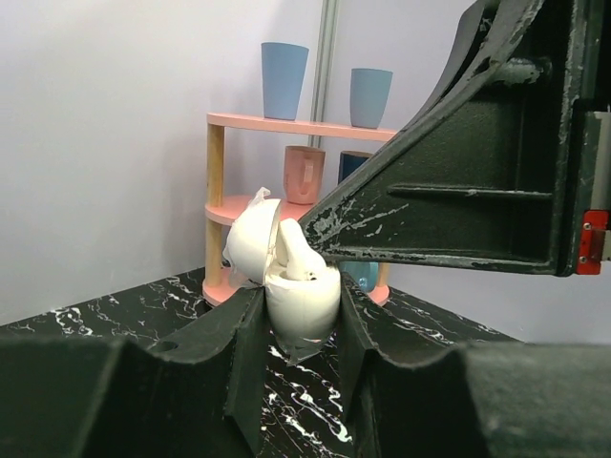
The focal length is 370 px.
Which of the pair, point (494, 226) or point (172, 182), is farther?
point (172, 182)

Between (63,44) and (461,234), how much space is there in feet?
2.188

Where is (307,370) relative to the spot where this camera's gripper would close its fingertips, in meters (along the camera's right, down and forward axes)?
(0.004, 0.197, 0.431)

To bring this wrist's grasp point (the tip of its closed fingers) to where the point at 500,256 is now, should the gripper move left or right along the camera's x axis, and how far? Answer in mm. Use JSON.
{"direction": "right", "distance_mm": 66}

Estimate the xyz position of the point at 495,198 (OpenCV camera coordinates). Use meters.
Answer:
(0.061, -0.011, 0.120)

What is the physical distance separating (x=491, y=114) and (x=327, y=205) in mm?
60

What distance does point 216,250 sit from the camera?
0.723 meters

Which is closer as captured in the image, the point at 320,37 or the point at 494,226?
the point at 494,226

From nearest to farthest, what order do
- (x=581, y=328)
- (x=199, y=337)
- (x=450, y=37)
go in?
(x=199, y=337) → (x=581, y=328) → (x=450, y=37)

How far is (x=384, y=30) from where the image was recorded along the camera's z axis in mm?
859

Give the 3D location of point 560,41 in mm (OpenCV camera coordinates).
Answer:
(74, -56, 108)

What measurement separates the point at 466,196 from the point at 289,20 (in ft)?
2.932

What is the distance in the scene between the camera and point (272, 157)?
973mm

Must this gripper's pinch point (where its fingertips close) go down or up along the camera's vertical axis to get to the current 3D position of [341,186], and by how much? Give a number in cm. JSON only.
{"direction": "up", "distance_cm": 3.4}

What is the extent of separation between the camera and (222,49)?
2.492 ft

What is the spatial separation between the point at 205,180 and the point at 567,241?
78.6 cm

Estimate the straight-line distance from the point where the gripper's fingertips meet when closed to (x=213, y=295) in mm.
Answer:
604

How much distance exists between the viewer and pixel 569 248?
111 millimetres

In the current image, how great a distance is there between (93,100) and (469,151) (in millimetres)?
664

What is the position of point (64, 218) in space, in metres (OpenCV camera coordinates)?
(-0.415, -0.023, 0.632)

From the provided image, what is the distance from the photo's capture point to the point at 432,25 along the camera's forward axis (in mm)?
788

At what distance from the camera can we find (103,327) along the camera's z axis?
630 millimetres

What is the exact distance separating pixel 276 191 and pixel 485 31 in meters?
0.889

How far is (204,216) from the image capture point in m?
0.855

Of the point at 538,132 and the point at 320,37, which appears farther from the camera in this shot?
the point at 320,37

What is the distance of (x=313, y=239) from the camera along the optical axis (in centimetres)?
12.2

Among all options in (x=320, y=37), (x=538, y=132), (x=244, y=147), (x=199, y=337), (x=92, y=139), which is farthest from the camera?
(x=320, y=37)
